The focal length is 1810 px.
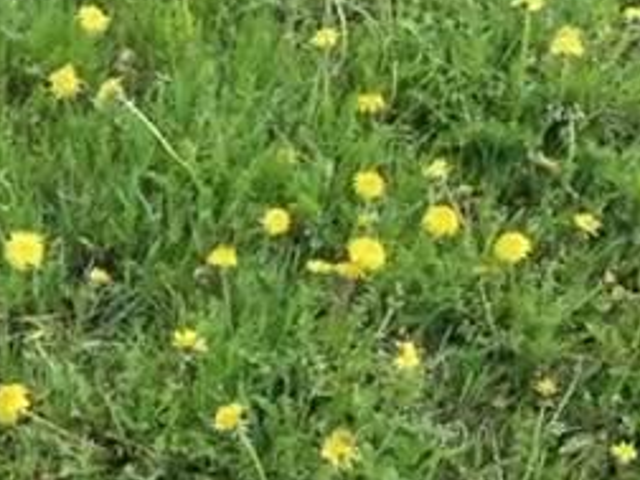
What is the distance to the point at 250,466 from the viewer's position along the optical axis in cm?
295

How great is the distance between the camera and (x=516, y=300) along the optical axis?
3.20 meters

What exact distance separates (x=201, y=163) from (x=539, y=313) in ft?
2.16

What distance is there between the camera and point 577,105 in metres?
3.53

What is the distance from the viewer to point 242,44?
3.54 meters

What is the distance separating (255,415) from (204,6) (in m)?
1.02

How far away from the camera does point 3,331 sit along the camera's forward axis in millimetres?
3127

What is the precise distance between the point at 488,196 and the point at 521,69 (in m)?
0.30

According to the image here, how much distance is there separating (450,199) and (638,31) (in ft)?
2.32

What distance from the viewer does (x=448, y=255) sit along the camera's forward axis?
3241 millimetres

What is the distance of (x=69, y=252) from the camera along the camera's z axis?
3.26 metres

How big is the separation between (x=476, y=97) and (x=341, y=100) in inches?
10.5

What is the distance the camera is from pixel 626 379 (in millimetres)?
3160

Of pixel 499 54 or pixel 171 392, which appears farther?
pixel 499 54

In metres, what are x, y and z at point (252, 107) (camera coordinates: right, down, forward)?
(-0.13, -0.25, 3.43)

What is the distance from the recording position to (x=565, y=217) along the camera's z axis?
3.39 meters

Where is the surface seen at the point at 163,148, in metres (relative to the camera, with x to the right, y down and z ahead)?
(-0.29, -0.17, 3.33)

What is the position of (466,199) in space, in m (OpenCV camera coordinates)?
(0.27, -0.08, 3.40)

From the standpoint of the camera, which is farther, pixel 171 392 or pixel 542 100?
pixel 542 100

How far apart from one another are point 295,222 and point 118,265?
13.0 inches
